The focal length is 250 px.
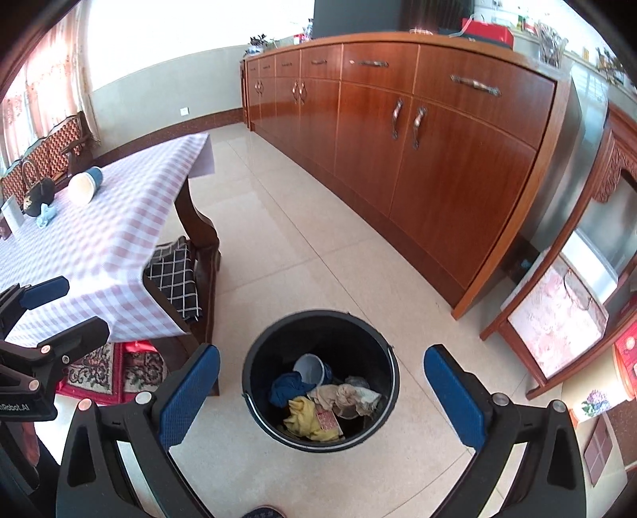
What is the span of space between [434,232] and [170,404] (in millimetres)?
761

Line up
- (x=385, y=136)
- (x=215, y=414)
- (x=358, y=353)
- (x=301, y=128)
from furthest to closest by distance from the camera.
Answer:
(x=301, y=128)
(x=385, y=136)
(x=215, y=414)
(x=358, y=353)

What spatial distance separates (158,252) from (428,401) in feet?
3.082

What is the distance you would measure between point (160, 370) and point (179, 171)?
45.0 cm

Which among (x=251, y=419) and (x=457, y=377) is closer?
(x=457, y=377)

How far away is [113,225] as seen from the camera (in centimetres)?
24.3

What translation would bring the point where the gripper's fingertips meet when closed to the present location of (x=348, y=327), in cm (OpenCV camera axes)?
(4.7, 5.8, 30.0)

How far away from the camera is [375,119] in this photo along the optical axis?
0.696 m

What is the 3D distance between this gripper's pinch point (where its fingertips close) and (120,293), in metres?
0.233

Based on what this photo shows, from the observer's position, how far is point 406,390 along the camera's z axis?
0.557m

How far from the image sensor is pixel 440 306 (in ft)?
2.418

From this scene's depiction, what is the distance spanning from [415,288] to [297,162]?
3.455ft

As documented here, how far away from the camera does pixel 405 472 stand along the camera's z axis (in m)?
0.409

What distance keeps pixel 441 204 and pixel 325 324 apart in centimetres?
47.9

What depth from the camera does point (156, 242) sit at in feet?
0.882

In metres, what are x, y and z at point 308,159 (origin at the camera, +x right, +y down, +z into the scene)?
(-0.071, -0.637, 1.251)

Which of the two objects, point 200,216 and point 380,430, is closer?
point 380,430

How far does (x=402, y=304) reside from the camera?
2.432 ft

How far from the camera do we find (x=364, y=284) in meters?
0.791

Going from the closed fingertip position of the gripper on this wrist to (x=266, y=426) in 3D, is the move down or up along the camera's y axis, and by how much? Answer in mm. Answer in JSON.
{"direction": "down", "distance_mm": 175}

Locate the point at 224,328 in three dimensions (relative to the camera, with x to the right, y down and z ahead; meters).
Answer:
(-0.280, 0.156, 0.660)

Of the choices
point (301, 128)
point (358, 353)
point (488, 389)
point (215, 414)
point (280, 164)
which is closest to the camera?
point (358, 353)

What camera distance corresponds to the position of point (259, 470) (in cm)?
41.2

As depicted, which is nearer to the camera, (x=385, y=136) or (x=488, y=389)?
(x=488, y=389)

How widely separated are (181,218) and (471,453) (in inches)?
41.33

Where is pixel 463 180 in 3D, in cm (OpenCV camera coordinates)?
(36.7, -24.4, 51.9)

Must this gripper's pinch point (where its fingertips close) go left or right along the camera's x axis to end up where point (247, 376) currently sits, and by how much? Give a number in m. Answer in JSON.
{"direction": "left", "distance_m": 0.114}
